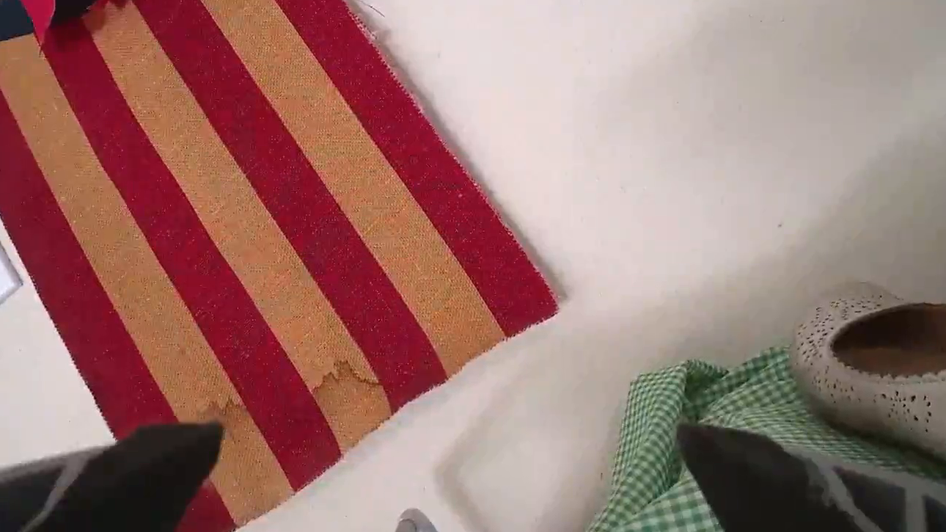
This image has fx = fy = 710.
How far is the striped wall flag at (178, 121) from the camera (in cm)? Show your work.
Real span ≈ 33.6 cm
Endpoints: (12, 238), (345, 5)
Span in pixels = sqrt((345 - 12)^2 + (238 - 5)^2) = 406 px
Depth = focal length * real span / span in pixels = 710 * 33.6 / 406 = 58.8 cm
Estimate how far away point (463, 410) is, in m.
0.52
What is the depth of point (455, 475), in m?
0.52
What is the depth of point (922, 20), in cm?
50.0
